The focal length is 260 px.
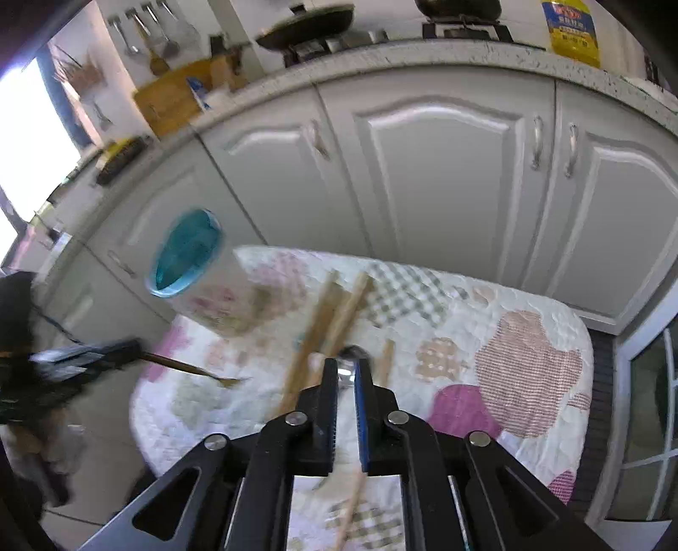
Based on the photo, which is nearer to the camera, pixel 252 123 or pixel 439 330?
pixel 439 330

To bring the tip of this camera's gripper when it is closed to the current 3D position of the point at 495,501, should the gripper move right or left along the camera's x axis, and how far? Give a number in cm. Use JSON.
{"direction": "right", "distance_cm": 3.5}

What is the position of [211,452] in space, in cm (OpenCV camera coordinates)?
(-3.6, 4.2, 5.7)

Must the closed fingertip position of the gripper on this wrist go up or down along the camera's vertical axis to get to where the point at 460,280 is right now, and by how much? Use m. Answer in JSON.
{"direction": "up", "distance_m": 0.060}

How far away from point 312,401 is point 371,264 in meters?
0.268

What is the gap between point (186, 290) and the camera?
252 millimetres

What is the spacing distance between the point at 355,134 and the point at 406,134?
4.33 inches

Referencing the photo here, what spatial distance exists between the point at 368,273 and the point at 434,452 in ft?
0.925

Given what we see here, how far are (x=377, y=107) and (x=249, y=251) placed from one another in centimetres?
36.7

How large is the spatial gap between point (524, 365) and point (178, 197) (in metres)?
0.875

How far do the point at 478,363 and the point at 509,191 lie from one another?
0.394m

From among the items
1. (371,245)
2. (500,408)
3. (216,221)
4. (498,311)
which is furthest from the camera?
(371,245)

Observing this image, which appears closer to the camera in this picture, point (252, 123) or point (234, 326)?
point (234, 326)

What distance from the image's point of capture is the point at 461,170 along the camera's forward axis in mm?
433

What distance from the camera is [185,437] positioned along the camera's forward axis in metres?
0.261

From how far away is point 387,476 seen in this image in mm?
190

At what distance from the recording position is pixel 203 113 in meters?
0.501

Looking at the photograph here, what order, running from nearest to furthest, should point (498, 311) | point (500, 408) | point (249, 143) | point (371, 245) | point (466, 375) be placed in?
point (500, 408), point (466, 375), point (498, 311), point (249, 143), point (371, 245)

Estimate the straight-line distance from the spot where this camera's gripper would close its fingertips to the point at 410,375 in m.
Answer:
0.135

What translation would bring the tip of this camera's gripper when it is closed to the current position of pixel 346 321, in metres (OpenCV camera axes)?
(0.004, -0.014, 0.164)

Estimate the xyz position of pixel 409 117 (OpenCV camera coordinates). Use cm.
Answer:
(12.7, -34.2, 38.6)

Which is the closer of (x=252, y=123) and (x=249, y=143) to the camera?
(x=252, y=123)

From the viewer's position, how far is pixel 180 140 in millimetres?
545

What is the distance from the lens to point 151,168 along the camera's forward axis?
20.17 inches

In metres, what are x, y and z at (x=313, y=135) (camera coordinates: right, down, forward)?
(-0.063, -0.368, 0.496)

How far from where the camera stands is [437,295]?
0.924 feet

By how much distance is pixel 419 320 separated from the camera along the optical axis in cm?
27.3
